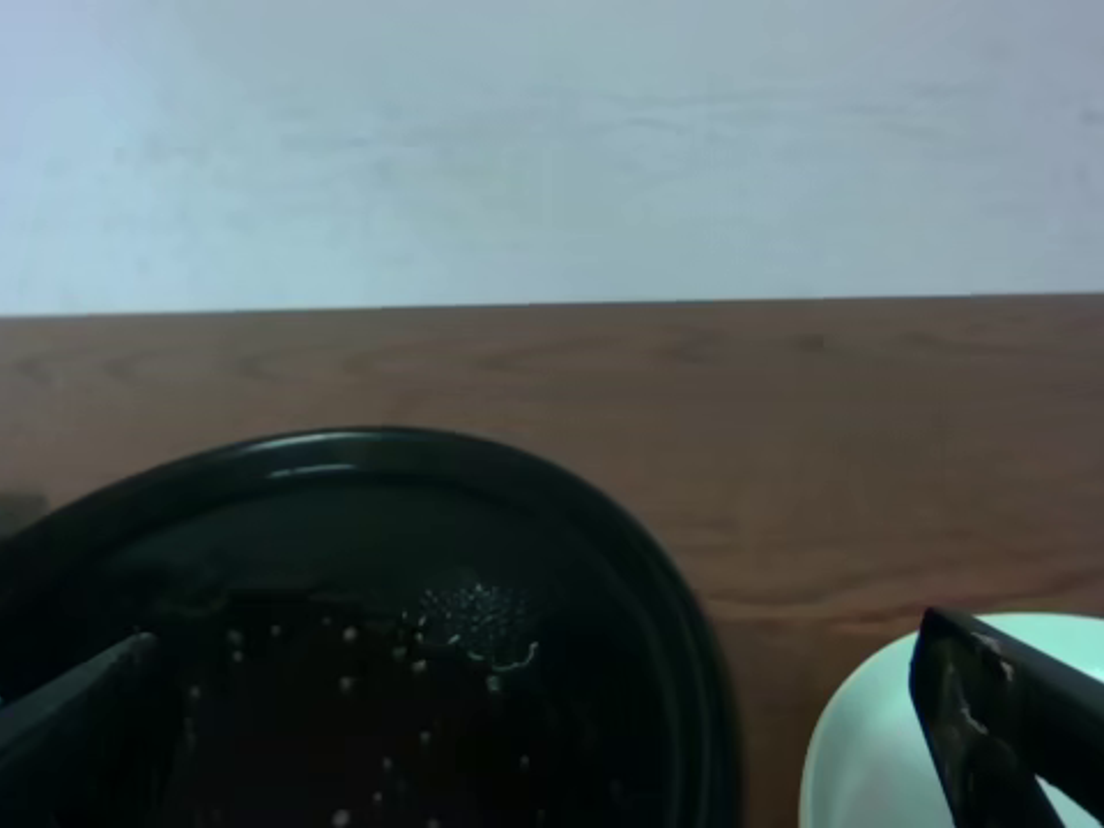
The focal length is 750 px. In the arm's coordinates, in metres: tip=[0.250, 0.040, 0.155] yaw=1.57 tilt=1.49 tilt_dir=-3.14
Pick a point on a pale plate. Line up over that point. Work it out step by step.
Pale plate: at (868, 785)
Spot straight below the gripper: below the image
Offset right in the image ≈ 0.100 m
Offset up in the image ≈ 0.086 m
Image right, in the arm's axes = (cos(yaw), sin(yaw)) = (cos(1.57), sin(1.57)) = (0.001, 1.000)
Image up, in the arm's axes = (-sin(yaw), cos(yaw)) = (-1.000, 0.001)
Move = offset right × image right + offset up × image up = 0.100 × (0.001, 1.000) + 0.086 × (-1.000, 0.001) = (-0.086, 0.100) m
New position = tip + move = (0.250, 0.040) + (-0.086, 0.100) = (0.164, 0.140) m
Distance to move = √((-0.086)² + 0.100²) = 0.132 m
Lined up before moving (within 0.02 m)? 0.132 ≥ 0.02, so no
